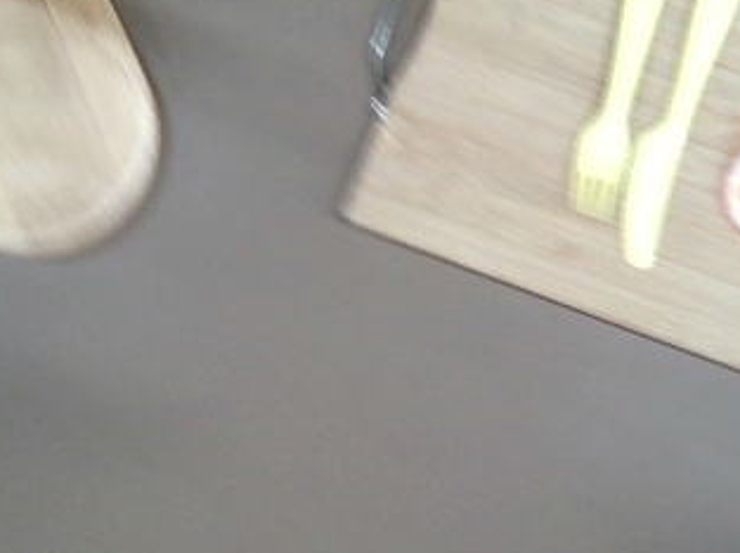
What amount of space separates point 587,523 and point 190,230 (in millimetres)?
278

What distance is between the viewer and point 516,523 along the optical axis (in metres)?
0.510

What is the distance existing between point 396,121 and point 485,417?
0.172 meters

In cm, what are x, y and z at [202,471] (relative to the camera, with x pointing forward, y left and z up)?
(51.6, 9.4, -10.9)

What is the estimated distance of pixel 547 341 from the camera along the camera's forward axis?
51.4 centimetres

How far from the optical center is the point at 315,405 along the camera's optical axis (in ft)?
1.692

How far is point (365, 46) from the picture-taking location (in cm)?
52.5

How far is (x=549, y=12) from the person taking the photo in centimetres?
50.6

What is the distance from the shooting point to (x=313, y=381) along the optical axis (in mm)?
517

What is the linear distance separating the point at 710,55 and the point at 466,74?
13.4cm

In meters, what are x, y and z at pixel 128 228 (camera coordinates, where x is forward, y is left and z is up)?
(0.523, 0.136, 0.027)

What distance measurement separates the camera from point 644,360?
51.2cm

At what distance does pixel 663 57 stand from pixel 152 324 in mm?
321

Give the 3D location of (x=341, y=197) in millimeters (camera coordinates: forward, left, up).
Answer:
(521, 16, 45)

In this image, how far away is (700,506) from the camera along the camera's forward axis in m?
0.508

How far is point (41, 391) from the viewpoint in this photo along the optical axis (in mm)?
520

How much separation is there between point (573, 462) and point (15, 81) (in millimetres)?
380

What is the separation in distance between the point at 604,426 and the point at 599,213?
119mm
